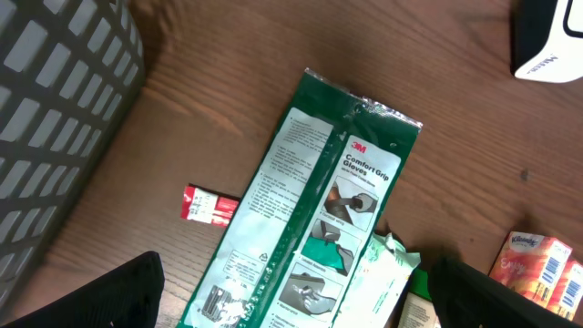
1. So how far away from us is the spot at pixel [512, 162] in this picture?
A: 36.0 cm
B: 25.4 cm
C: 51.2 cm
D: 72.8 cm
A
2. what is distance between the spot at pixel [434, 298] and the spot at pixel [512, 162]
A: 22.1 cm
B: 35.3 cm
B
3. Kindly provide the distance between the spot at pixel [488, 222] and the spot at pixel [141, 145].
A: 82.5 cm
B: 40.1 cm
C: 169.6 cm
B
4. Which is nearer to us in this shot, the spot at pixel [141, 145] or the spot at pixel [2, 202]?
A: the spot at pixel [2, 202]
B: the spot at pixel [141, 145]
A
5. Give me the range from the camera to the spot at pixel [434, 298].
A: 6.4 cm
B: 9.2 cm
B
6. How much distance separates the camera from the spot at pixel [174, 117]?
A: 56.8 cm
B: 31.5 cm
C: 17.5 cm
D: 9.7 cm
B
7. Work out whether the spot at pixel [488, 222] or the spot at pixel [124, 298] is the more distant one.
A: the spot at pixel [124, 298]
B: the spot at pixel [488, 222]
B
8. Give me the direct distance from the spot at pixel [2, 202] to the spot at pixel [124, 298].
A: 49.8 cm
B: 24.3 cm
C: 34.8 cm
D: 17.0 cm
D
